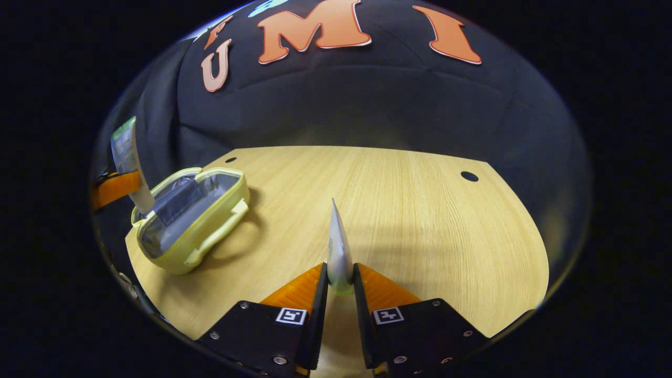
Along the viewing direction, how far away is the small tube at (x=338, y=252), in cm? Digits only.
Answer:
12.9
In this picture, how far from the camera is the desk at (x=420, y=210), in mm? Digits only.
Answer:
290
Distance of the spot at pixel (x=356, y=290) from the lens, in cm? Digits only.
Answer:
10.5
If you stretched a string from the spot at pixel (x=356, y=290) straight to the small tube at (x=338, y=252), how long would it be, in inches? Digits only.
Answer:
1.5
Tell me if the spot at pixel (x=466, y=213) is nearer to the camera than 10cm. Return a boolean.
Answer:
false
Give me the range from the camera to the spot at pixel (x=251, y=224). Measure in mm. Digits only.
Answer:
298
